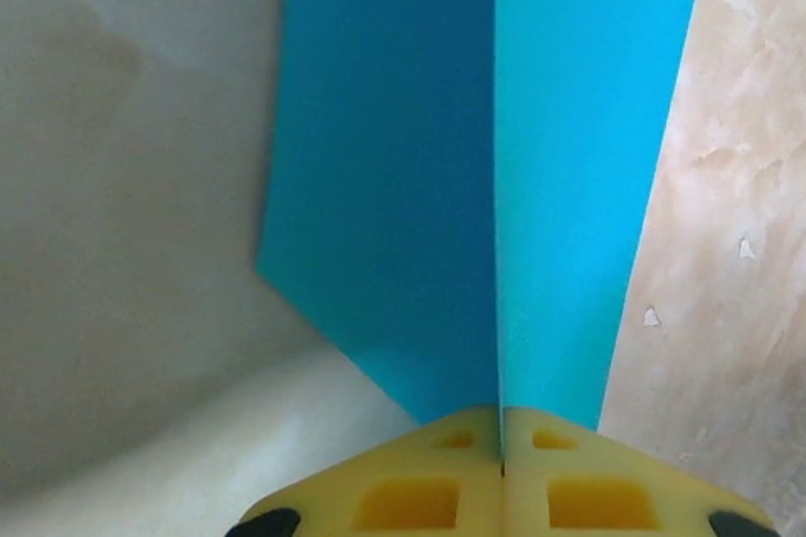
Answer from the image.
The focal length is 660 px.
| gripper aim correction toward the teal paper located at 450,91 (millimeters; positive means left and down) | [7, -47] |
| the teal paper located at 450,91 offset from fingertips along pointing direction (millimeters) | 13 |
